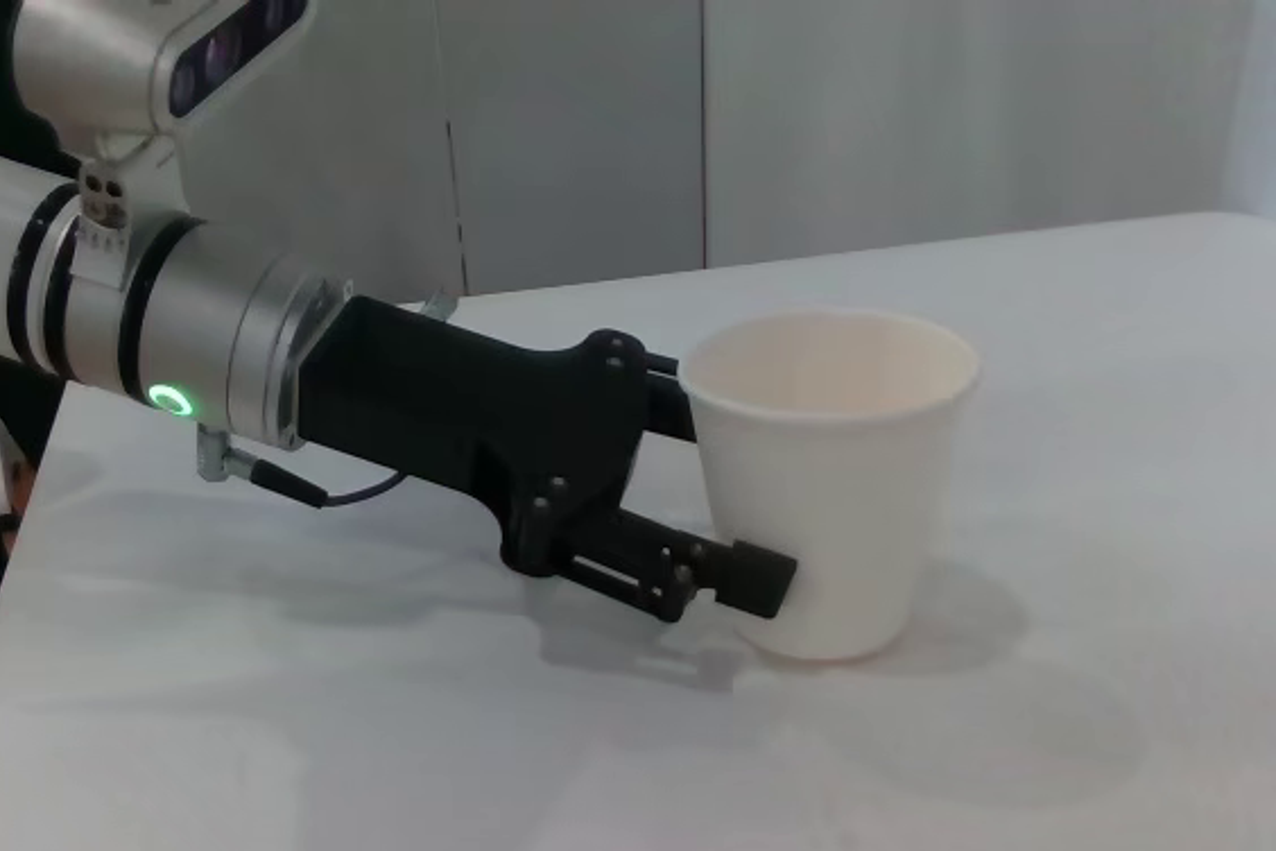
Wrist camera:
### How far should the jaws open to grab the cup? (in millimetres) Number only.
64

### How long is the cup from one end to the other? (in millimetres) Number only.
101

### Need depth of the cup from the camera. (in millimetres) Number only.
350

